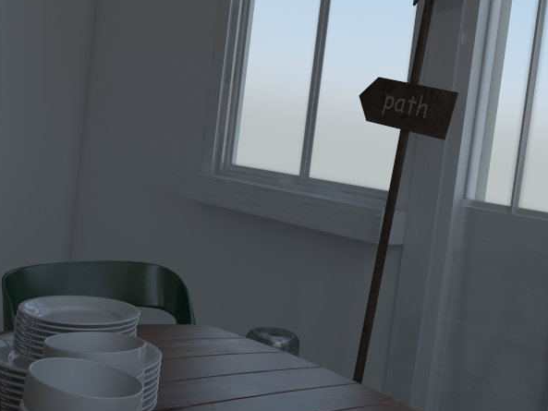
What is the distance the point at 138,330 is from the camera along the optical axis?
2118 mm

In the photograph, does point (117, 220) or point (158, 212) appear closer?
point (158, 212)

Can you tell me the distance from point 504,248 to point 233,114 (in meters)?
1.82

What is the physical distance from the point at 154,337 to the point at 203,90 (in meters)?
2.53

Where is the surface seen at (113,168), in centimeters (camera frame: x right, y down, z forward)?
(-98, -23, 514)

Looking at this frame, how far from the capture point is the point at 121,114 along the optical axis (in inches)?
200

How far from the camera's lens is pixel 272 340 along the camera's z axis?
120 inches

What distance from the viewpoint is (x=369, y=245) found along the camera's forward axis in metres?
3.42

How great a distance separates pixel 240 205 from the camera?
3841 millimetres

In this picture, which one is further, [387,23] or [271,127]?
[271,127]

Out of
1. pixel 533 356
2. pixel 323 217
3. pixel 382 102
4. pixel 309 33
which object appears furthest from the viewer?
pixel 309 33

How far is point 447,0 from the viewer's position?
312cm

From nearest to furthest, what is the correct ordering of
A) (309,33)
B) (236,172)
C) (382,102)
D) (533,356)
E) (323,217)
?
(533,356) < (382,102) < (323,217) < (309,33) < (236,172)

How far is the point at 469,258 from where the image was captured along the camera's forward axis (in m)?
3.06

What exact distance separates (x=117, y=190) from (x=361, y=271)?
6.98 ft

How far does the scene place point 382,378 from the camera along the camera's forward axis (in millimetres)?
3329

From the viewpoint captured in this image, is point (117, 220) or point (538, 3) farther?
point (117, 220)

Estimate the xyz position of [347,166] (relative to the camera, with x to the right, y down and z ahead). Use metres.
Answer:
(0.32, -0.17, 3.63)

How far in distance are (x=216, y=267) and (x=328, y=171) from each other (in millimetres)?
895

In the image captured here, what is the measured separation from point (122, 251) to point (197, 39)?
4.52 ft

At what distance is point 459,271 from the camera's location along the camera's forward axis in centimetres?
310

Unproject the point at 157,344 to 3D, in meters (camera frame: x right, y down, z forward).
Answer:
(-0.28, 0.33, 2.00)

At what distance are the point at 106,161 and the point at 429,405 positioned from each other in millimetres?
2824
